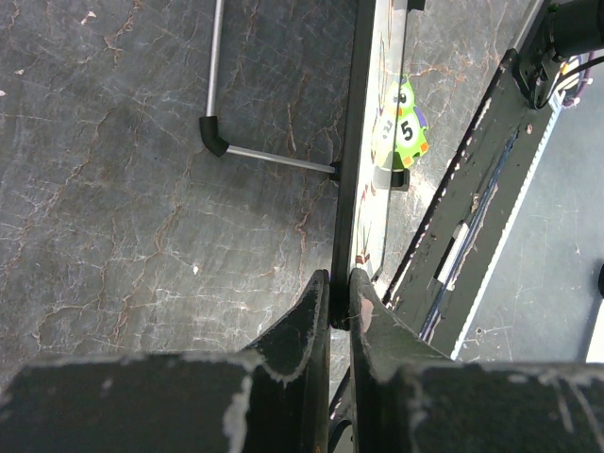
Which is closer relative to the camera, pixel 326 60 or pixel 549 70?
pixel 326 60

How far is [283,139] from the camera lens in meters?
0.29

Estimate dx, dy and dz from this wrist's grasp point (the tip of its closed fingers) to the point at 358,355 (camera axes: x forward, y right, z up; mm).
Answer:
(-75, -4, -4)

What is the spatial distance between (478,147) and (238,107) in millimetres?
273

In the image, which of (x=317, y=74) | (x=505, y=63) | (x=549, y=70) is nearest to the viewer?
(x=317, y=74)

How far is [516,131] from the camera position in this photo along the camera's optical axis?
0.45 meters

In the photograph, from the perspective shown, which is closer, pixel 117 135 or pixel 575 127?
pixel 117 135

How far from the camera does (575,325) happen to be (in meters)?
0.58

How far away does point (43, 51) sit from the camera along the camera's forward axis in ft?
0.72

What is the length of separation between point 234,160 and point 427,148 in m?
0.19

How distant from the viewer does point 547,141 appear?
49.6 centimetres

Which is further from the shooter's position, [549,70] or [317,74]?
[549,70]

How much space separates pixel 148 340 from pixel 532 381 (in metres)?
0.26

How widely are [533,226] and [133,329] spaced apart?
466 millimetres

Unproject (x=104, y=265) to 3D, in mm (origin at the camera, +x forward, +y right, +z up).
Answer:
(241, -110, -22)

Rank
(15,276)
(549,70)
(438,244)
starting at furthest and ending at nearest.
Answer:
(549,70) → (438,244) → (15,276)

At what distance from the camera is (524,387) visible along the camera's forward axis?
31 mm

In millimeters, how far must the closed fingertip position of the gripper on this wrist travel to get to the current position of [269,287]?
155

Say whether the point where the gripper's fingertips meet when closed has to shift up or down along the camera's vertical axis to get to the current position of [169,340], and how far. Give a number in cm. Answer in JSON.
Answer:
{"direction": "down", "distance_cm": 5.2}

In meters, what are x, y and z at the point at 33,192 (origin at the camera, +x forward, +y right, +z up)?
(0.221, -0.136, 0.018)

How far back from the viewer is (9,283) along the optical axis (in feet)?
0.72

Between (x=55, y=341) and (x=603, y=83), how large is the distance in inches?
29.36

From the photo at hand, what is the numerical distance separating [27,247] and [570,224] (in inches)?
24.31

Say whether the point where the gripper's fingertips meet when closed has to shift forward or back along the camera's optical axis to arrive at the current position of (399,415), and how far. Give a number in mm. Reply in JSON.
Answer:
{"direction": "back", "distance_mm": 117}

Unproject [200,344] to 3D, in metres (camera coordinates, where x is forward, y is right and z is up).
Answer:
(0.273, -0.065, -0.077)

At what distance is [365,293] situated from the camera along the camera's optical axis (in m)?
0.12

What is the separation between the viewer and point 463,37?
0.39 meters
